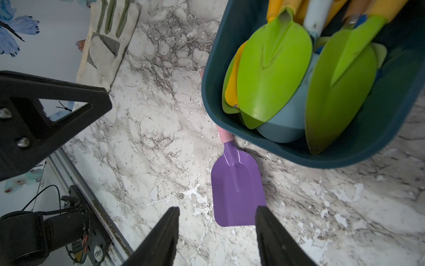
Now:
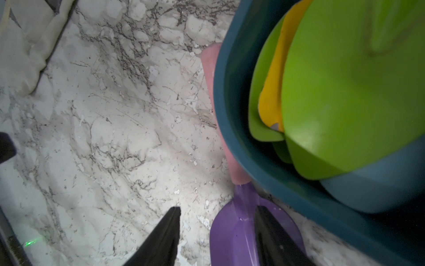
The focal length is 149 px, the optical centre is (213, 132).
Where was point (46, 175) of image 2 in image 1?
[114, 157]
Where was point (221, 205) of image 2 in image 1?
[217, 158]
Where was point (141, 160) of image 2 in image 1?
[171, 140]
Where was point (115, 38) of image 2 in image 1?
[152, 67]
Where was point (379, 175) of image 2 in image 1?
[276, 121]
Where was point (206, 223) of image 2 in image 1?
[210, 171]
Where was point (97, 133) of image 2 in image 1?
[144, 127]
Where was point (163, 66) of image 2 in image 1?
[181, 81]
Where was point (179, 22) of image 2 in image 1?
[189, 54]
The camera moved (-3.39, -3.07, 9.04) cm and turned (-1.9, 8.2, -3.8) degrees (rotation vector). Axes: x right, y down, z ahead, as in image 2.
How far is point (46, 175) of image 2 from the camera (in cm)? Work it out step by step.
Match in image 1: (114, 157)
Lens distortion: small
Without the rotation = (114, 157) rotated by (1.9, -8.2, 3.8) degrees = (79, 146)
Disparity in x = 79 − 46 = 33 px
Pixels from centre = 79 − 213 = -134 px
Depth = (focal length × move right − pixels from centre × move ahead) ÷ disparity = (149 × (-3.39) − (-134) × 9.04) ÷ 33 = (-505.11 − (-1211.36)) ÷ 33 = 706.25 ÷ 33 = 21.4 cm
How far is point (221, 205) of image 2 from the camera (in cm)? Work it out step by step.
Match in image 1: (217, 158)
Lens distortion: small, but non-square pixels can throw off triangulation
Depth ≈ 13.3 cm
